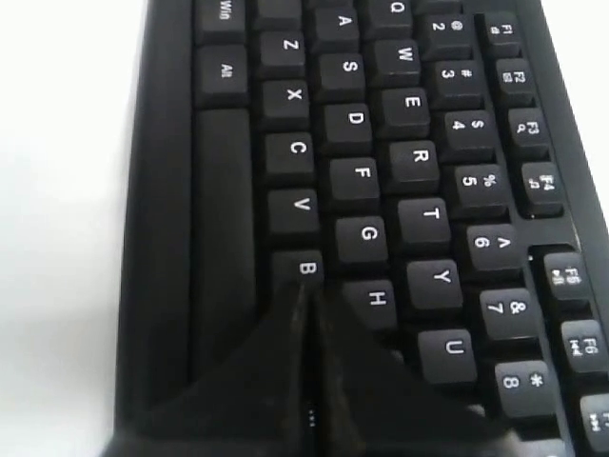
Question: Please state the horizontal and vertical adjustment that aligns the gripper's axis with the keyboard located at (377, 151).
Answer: right 22 mm, up 39 mm

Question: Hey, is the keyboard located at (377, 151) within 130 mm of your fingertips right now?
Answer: yes

